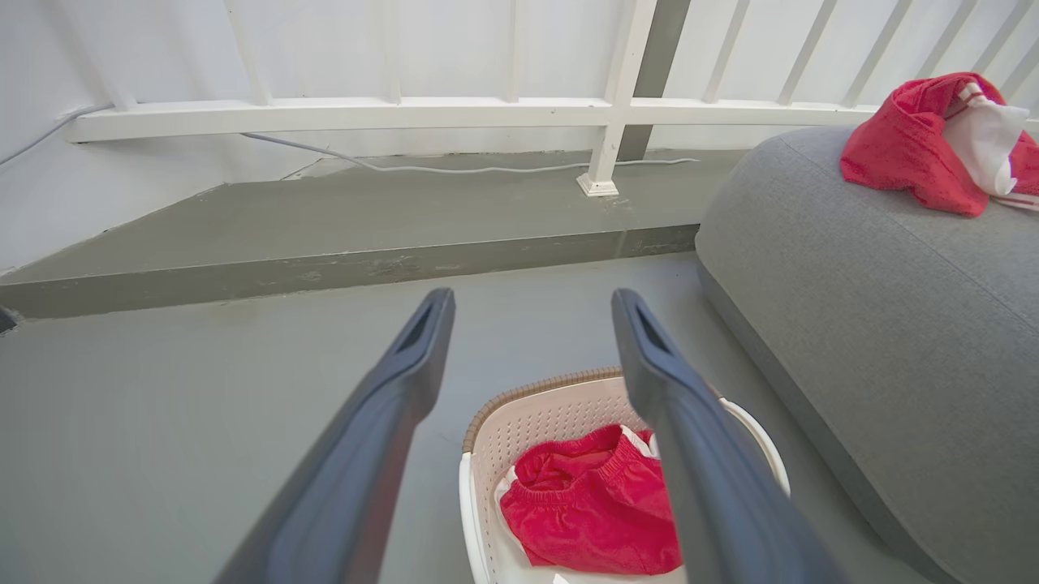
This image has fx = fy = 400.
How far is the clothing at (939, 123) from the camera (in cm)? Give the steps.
True size ≈ 13.0 cm
Edge pixels: (939, 77), (939, 209)
Size in pixels = 209 - 77 = 132 px
Depth = focal length * true size / size in pixels = 400 * 13.0 / 132 = 39.4 cm
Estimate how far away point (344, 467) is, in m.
0.061
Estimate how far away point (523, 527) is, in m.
0.414
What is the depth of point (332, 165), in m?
0.849
